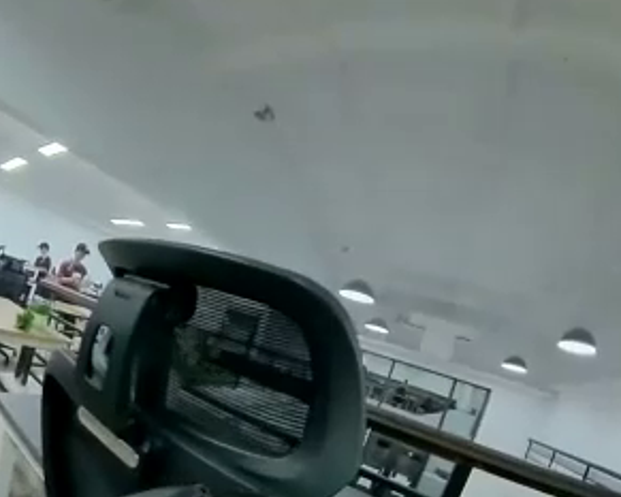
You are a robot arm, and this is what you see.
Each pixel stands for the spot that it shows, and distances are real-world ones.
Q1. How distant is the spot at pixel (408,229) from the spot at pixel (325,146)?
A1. ~1.53 meters

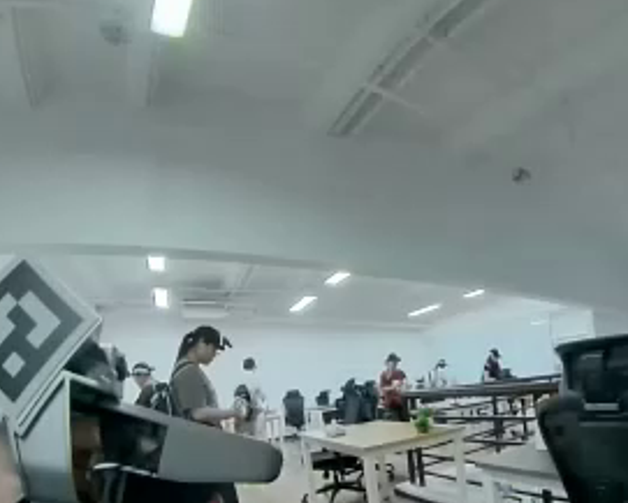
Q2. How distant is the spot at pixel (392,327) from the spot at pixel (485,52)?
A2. ~3.79 meters

